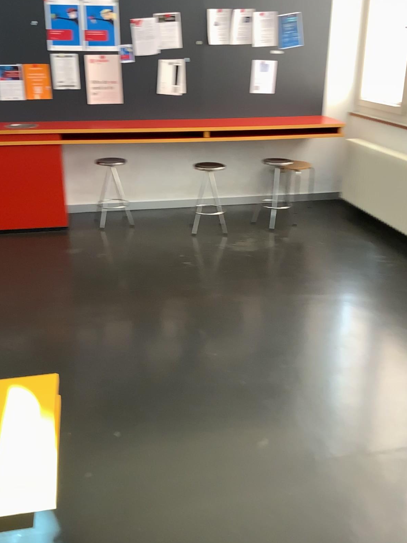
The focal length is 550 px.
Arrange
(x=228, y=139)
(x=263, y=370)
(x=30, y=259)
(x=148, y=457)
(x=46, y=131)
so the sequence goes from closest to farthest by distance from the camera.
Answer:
(x=148, y=457) → (x=263, y=370) → (x=30, y=259) → (x=46, y=131) → (x=228, y=139)

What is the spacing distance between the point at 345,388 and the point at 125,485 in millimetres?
1174

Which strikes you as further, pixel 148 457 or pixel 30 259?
pixel 30 259

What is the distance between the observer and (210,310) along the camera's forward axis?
3.43 m

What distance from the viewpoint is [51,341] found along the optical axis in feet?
10.1

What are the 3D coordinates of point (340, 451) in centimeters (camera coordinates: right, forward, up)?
(56, 228, -74)

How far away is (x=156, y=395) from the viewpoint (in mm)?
2624

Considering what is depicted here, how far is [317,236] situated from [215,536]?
10.6 feet

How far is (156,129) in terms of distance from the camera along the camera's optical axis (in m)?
4.71

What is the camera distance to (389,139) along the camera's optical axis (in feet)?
15.8

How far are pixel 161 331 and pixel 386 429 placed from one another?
1.34m

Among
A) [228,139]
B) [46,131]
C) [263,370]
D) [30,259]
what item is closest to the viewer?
[263,370]

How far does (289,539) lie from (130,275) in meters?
2.36

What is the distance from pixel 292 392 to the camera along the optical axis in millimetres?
2650

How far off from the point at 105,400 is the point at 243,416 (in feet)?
2.11

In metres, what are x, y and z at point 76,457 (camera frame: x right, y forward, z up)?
(-0.51, 2.23, -0.75)

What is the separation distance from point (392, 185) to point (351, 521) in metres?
3.27

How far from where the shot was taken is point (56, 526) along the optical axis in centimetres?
192

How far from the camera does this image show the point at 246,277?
390cm

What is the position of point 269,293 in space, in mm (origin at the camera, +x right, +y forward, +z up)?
(438, 3672, -144)

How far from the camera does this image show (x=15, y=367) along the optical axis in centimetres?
281

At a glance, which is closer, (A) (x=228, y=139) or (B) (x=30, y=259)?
(B) (x=30, y=259)

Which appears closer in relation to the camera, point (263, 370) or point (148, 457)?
point (148, 457)
